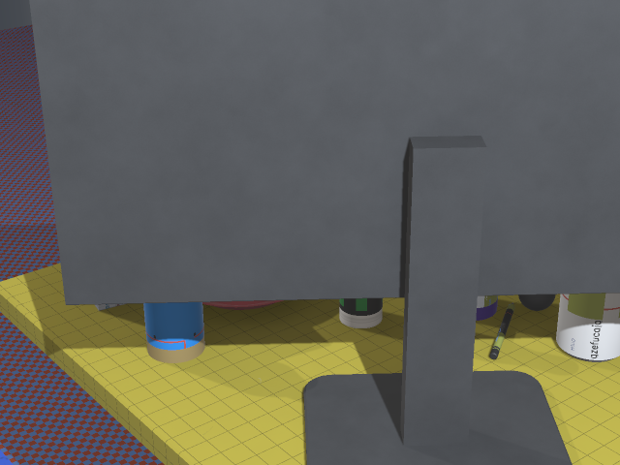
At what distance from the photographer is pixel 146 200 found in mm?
865

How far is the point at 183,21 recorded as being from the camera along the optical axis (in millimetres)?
805

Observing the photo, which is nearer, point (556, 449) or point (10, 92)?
point (556, 449)

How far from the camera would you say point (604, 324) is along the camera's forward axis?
1.050 m

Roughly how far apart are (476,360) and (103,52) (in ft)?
1.593

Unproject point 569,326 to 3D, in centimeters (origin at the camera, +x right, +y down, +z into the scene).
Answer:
(25.0, 9.1, 106.9)

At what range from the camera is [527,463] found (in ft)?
3.010

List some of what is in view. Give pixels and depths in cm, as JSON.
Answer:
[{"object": "pen", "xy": [502, 331], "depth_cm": 111.4}]

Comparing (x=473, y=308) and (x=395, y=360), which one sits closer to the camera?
(x=473, y=308)

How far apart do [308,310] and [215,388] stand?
17.2 cm

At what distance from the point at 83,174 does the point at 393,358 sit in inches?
15.11

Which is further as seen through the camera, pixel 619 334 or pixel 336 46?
pixel 619 334

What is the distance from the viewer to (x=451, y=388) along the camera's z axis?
3.010 ft

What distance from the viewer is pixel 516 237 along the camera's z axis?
0.889 m

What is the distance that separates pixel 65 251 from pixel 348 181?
23.2 centimetres

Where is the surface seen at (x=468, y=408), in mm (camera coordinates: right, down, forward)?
(132, 147, 926)

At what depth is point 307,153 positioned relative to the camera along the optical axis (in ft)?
2.796

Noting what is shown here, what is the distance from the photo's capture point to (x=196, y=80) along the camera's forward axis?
825 millimetres
